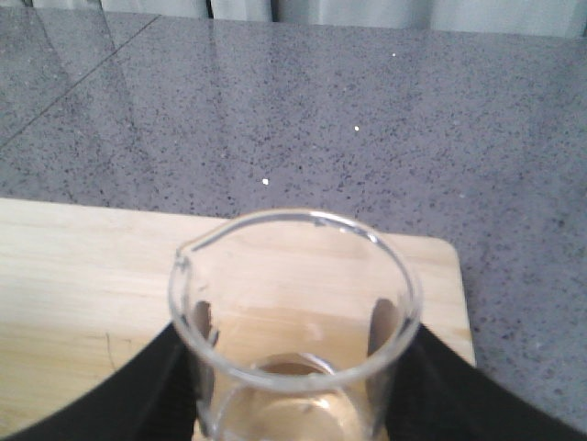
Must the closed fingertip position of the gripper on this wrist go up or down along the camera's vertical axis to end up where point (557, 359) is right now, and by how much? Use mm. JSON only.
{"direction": "down", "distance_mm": 25}

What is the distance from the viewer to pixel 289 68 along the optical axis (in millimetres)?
376

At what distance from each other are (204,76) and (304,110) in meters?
0.099

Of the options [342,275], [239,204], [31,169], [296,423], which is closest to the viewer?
[296,423]

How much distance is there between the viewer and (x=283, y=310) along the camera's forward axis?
0.410 feet

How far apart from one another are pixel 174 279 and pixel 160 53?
34.6 centimetres

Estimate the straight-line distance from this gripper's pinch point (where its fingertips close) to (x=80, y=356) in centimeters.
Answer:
8.8

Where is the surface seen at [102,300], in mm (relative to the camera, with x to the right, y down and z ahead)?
(-76, 35, 176)

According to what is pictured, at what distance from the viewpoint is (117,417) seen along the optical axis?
6.7 cm

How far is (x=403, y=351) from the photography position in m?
0.092

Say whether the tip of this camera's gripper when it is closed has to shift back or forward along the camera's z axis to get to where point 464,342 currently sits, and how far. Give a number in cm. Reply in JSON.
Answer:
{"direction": "forward", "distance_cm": 4.3}

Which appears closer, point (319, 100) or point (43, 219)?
point (43, 219)

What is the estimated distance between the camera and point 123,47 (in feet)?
1.348

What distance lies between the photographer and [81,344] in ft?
0.529

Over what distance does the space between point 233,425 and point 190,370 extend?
0.016m

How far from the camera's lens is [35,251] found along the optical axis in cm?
19.5

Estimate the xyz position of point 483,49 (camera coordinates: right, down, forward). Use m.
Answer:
(0.165, -0.143, 0.401)

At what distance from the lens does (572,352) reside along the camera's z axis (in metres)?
0.176

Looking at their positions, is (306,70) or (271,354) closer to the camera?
(271,354)

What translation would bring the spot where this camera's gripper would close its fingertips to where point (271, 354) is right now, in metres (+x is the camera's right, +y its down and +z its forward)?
(-0.009, 0.013, 0.023)

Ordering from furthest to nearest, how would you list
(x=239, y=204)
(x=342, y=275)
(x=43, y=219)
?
(x=239, y=204)
(x=43, y=219)
(x=342, y=275)

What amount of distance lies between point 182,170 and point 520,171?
0.653 ft

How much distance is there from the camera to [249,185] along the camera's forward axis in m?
0.258

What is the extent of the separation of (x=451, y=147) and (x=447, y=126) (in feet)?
0.085

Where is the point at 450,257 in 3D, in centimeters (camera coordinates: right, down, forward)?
(6.5, 2.0, 19.0)

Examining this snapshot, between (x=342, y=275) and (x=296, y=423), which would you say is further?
(x=342, y=275)

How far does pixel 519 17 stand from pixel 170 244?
0.397m
